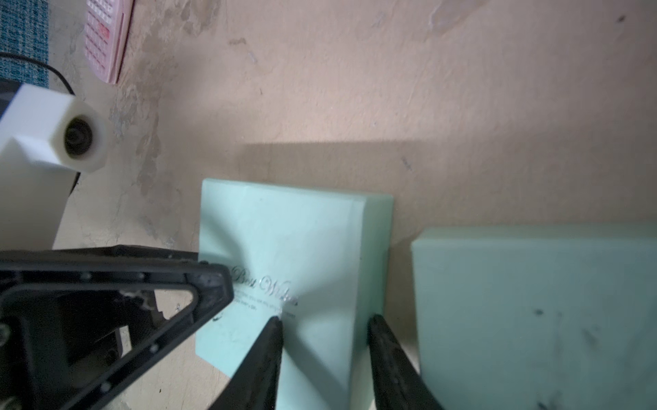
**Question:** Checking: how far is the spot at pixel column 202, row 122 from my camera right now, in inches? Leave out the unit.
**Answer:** 7.1

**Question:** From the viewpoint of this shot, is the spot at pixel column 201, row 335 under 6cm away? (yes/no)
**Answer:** no

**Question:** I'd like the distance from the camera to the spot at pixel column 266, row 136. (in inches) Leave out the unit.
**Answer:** 5.8

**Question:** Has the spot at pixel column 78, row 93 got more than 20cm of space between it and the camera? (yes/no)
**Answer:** yes

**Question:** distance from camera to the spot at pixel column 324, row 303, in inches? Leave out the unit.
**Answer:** 3.6

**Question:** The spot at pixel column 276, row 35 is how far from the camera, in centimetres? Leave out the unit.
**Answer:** 14.2

